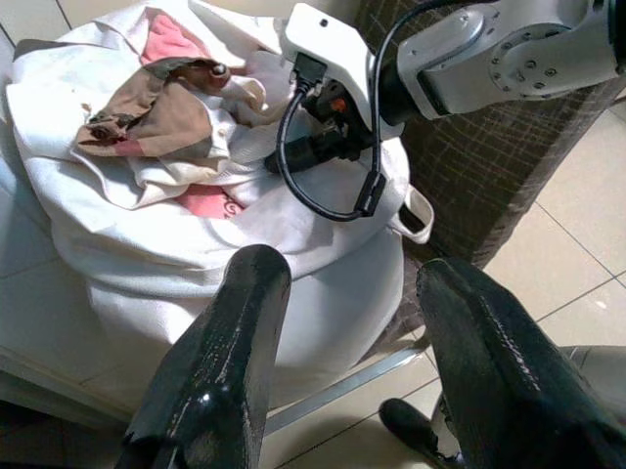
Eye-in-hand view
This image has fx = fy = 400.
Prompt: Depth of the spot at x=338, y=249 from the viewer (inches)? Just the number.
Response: 11.4

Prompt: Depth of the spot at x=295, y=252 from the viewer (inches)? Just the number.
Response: 11.0

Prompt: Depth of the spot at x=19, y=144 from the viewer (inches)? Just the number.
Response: 10.7

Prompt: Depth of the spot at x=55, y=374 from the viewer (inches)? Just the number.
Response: 19.1

